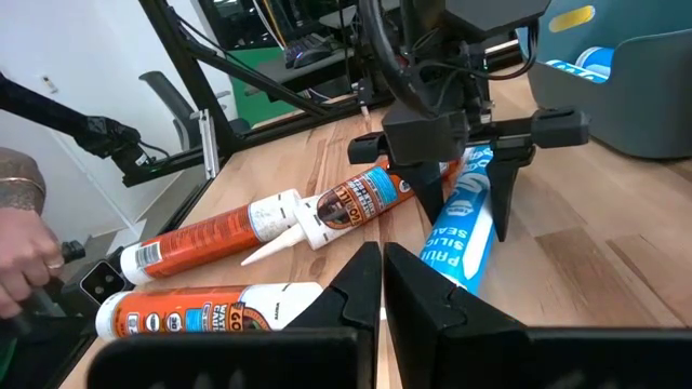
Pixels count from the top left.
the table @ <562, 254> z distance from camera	280 millimetres
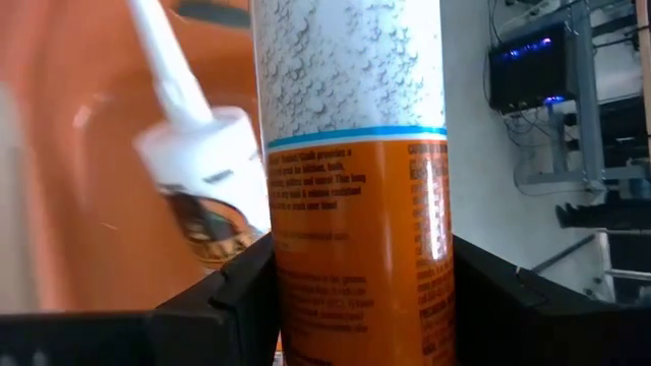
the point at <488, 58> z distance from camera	2307 millimetres
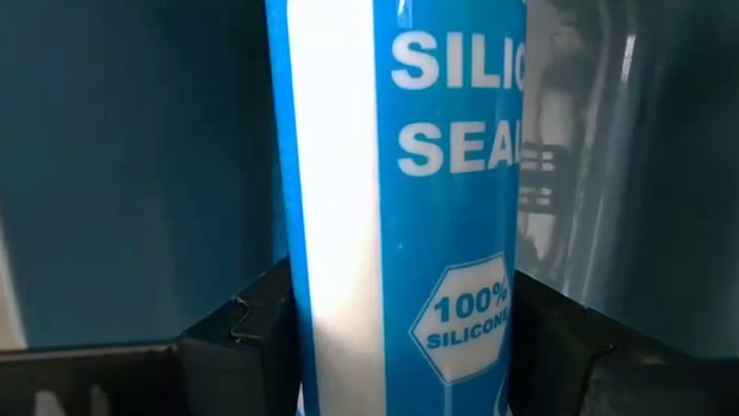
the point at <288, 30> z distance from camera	62 millimetres
